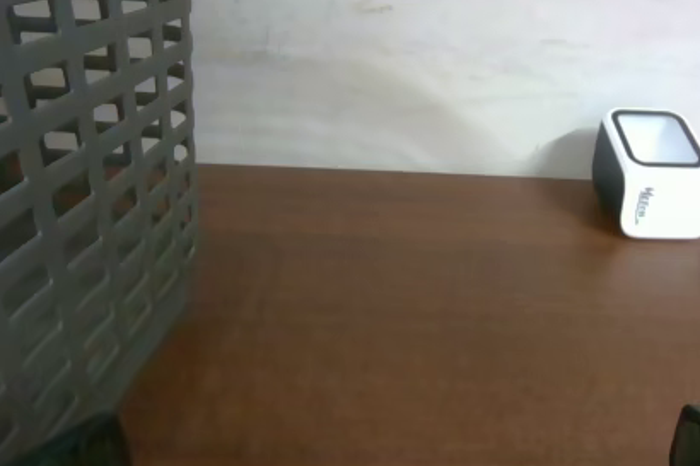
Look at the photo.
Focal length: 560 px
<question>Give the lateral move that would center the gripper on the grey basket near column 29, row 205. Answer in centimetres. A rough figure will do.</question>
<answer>14 centimetres to the left</answer>
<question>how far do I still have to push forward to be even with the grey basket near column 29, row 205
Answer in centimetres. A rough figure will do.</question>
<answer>~12 centimetres</answer>
